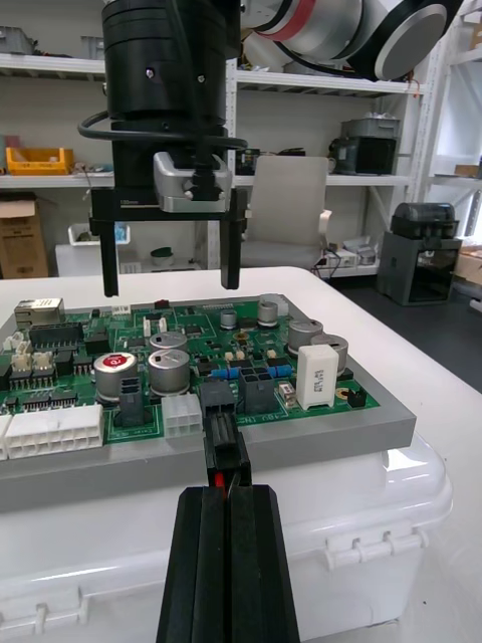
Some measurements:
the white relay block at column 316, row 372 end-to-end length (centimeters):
2.5
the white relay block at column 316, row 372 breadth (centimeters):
1.5
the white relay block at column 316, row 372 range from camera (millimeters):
156
